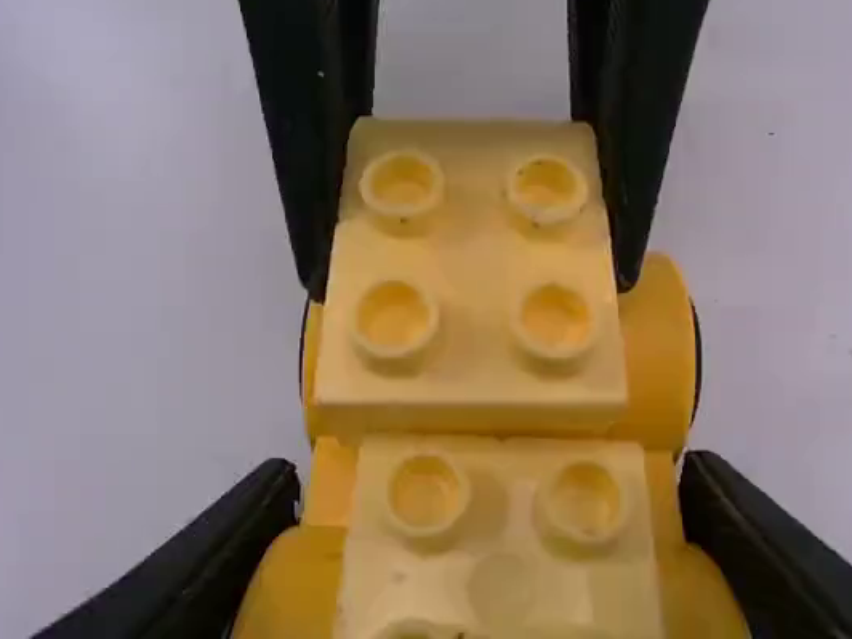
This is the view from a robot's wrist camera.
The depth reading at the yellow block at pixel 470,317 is 6.8cm.
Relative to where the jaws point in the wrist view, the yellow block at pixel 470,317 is 3.8cm up.
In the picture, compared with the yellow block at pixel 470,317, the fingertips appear lower.
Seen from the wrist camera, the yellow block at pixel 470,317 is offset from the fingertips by 0.3cm to the left.
